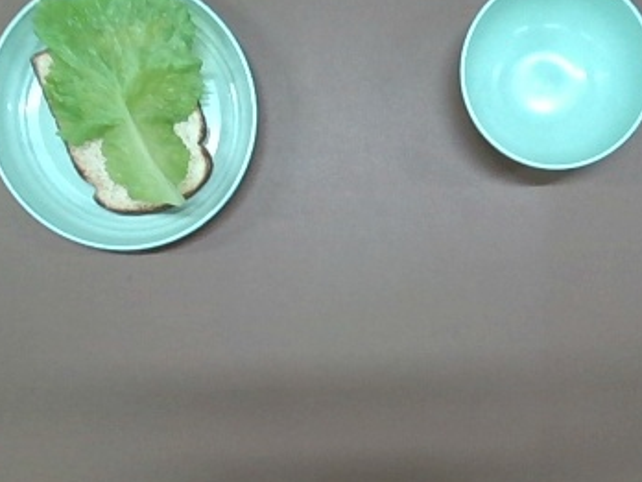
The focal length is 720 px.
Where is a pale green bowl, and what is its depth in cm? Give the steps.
Location: (556, 56)
Opposite edges: (488, 139), (627, 0)
Span in the image = √((627 - 488)² + (139 - 0)²) = 197 px
Real span ≈ 13.4 cm
Depth = focal length · real span / span in the image = 720 · 13.4 / 197 = 49.0 cm
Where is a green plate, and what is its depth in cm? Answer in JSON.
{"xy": [32, 161], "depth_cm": 53.4}
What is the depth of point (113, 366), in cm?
56.3
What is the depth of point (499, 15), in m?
0.508
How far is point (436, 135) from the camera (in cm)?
54.9
